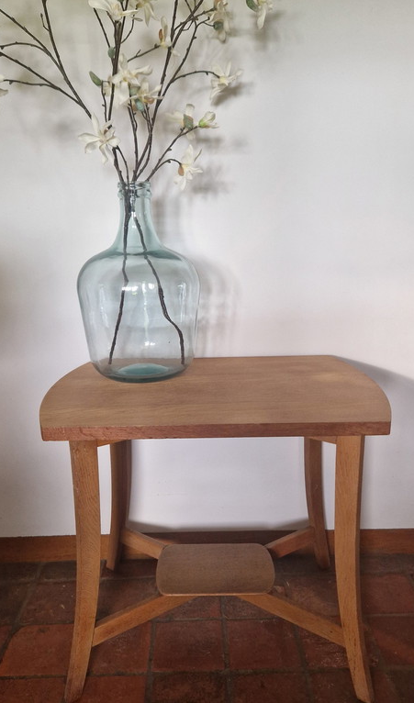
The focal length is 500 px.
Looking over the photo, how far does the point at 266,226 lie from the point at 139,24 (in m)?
0.59

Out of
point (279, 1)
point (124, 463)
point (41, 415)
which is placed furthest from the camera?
point (124, 463)

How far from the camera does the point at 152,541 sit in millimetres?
1423

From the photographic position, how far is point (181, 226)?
1367mm

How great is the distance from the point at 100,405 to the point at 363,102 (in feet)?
3.36

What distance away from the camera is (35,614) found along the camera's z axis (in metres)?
1.40

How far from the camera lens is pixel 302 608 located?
116 cm

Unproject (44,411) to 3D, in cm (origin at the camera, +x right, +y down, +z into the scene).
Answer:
(-33, 12, 101)

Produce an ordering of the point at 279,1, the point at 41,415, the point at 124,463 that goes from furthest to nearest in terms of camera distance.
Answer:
the point at 124,463
the point at 279,1
the point at 41,415

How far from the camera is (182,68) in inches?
49.9

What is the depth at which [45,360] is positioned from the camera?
4.79 feet

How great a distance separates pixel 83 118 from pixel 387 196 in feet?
2.75

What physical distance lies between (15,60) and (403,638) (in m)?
1.75

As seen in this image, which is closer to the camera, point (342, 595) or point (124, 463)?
point (342, 595)

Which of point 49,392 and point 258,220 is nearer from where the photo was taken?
point 49,392

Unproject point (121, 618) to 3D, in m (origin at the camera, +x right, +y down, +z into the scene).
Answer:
(-0.20, 0.62, 1.15)

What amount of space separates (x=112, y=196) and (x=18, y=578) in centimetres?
119

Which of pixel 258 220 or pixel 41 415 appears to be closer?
pixel 41 415

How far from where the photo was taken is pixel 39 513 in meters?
1.58

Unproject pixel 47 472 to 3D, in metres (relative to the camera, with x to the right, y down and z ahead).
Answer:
(-0.50, 0.38, 1.55)

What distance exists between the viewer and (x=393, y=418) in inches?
59.9

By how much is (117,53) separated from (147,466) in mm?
1106

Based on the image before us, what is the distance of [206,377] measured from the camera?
120cm
